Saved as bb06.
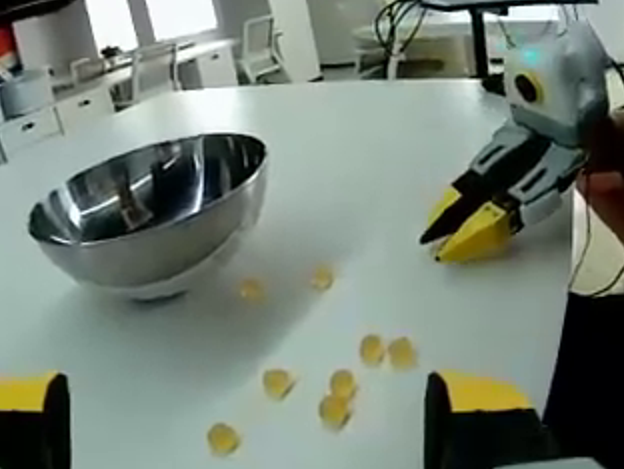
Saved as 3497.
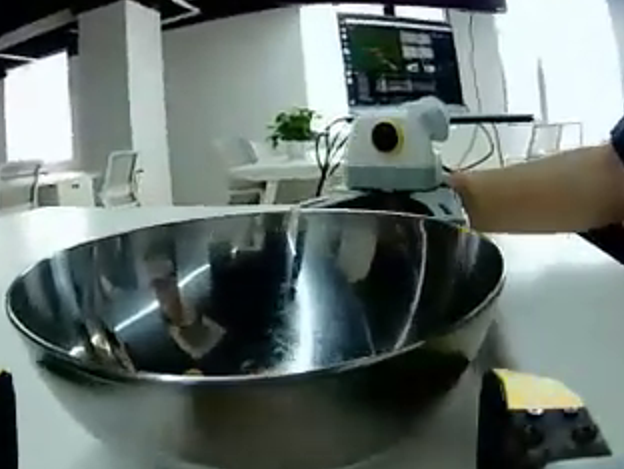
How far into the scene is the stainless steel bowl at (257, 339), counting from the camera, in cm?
21.0cm
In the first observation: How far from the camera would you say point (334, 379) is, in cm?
23.2cm
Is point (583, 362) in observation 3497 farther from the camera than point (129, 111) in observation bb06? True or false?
false
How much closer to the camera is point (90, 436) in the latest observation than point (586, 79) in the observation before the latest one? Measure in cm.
6.6cm
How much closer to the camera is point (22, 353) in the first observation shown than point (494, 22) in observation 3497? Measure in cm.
395.3cm
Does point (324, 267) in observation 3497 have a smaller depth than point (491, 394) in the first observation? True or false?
false
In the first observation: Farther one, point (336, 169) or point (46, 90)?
point (46, 90)
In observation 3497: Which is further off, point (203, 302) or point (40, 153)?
point (40, 153)
